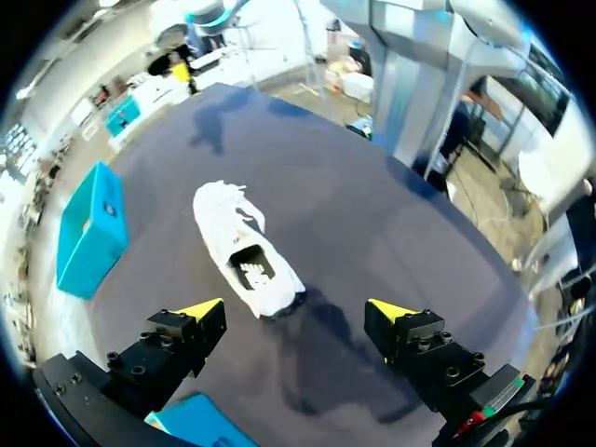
Seen from the camera, the surface at <163, 305> lies at a depth of 31 centimeters.
From the surface at <280, 374> to the surface at <163, 305> it is 27 centimeters.
The surface at <280, 374> appears at a camera distance of 25 centimeters.
The surface at <392, 117> is more remote from the camera than the surface at <300, 143> by 13 centimeters.
